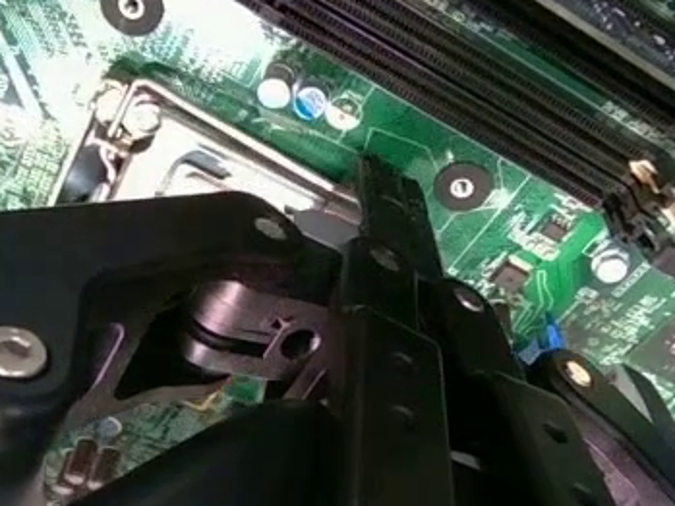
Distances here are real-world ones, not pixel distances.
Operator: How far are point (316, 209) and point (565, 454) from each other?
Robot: around 0.084 m
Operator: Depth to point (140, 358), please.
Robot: around 0.107 m
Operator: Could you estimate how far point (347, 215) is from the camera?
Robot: around 0.159 m
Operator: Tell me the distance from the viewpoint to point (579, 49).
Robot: around 0.140 m
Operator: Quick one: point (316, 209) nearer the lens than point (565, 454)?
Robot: no
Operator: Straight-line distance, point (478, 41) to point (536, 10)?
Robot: around 0.014 m
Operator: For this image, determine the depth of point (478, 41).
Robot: around 0.142 m
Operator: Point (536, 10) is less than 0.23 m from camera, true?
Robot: yes
